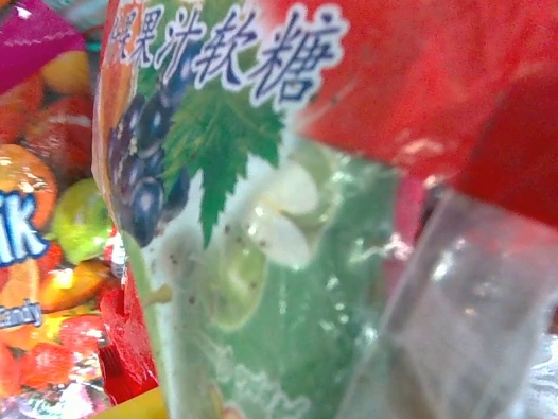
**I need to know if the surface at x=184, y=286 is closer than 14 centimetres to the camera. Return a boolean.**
True

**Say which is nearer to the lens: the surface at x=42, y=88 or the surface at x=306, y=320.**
The surface at x=306, y=320.

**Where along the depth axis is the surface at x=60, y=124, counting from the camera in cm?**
About 18.3 centimetres.

